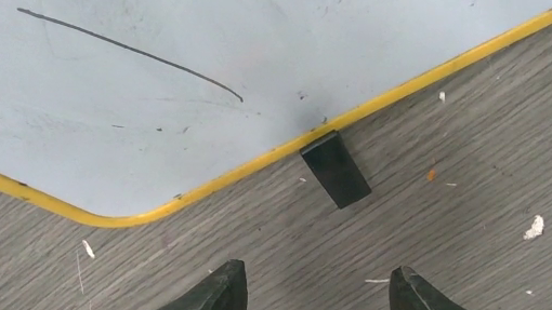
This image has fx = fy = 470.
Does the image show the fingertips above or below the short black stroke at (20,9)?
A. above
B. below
B.
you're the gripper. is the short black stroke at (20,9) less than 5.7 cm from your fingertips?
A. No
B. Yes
A.
